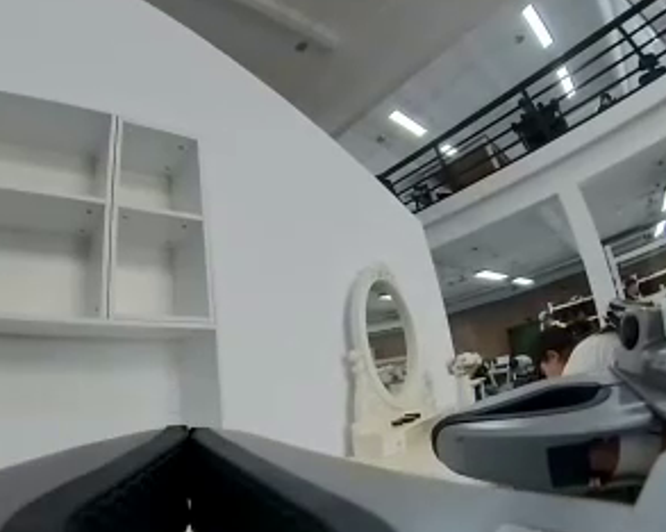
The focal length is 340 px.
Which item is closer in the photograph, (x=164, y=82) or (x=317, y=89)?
(x=164, y=82)

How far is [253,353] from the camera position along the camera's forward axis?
1150 mm

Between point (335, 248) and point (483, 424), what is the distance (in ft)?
5.12

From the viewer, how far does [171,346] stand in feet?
3.09

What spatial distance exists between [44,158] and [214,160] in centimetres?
67.3

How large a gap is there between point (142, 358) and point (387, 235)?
164.0 centimetres

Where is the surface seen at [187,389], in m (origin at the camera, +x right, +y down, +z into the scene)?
(-0.395, 0.364, 0.888)

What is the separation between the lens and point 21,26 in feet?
2.64

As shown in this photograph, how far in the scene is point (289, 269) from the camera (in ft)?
4.66

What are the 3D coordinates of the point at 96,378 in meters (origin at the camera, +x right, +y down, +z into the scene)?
(-0.611, 0.317, 0.741)

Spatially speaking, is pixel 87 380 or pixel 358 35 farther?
pixel 358 35

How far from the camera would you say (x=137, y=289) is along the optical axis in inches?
35.78

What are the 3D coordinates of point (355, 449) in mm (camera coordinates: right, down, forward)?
(126, 716, 1328)

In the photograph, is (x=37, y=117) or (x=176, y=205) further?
(x=176, y=205)

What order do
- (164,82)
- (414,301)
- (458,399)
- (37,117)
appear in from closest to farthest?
(37,117)
(164,82)
(458,399)
(414,301)

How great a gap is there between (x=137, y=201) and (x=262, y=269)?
53.6cm

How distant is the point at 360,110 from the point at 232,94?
4132 mm

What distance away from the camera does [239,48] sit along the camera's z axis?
4.30 metres

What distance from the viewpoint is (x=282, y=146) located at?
1699 mm

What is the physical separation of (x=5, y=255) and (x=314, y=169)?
1512 millimetres

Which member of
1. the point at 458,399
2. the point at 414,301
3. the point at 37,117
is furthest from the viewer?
the point at 414,301

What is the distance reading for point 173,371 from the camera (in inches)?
36.35

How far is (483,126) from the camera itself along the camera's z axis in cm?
483.1
